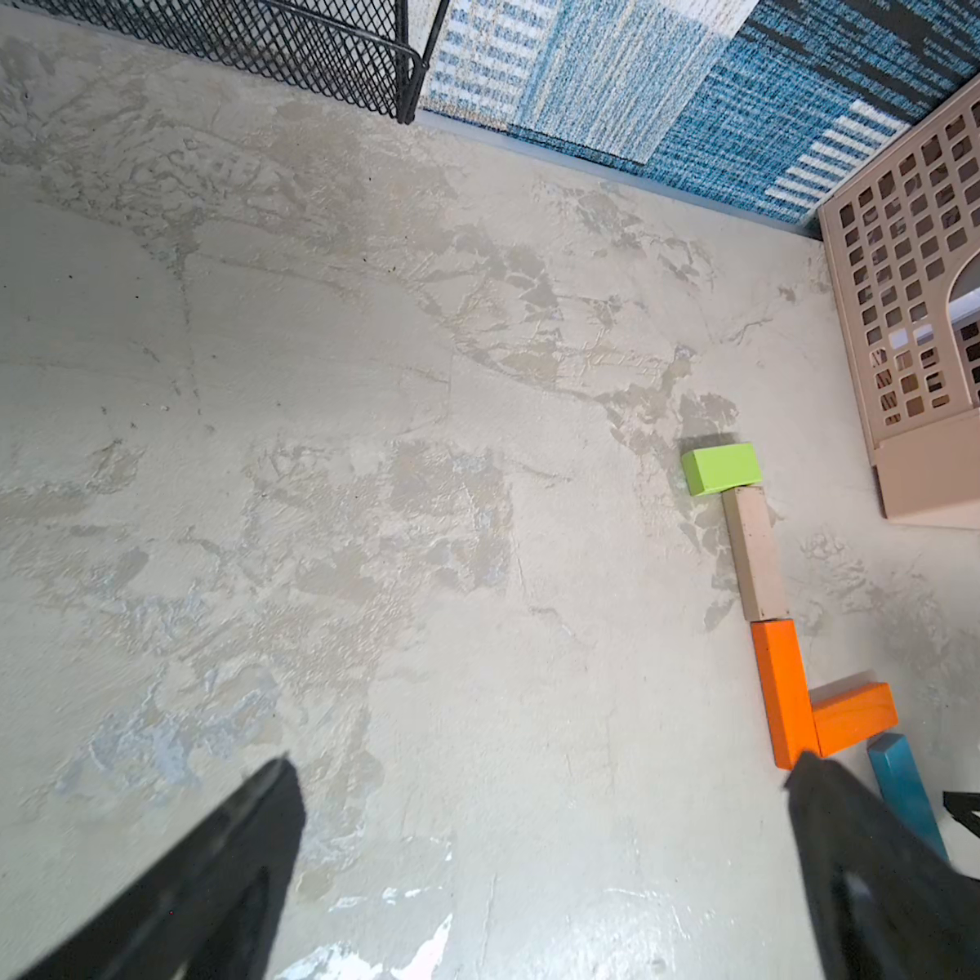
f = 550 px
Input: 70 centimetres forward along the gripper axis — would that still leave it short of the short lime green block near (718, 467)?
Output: no
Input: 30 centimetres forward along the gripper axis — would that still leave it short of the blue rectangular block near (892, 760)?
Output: no
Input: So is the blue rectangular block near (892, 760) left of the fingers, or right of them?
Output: Right, I think.
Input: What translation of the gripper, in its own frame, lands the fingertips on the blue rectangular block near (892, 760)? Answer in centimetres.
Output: It's 24.1 centimetres right, 27.2 centimetres down and 21.2 centimetres forward.
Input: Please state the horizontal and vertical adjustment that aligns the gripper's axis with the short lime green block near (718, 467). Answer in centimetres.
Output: Move 10.8 centimetres right and 8.3 centimetres down.
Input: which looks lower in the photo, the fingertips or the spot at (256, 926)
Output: The spot at (256, 926) is lower in the photo.
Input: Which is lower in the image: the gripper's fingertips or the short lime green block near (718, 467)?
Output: The gripper's fingertips are lower in the image.
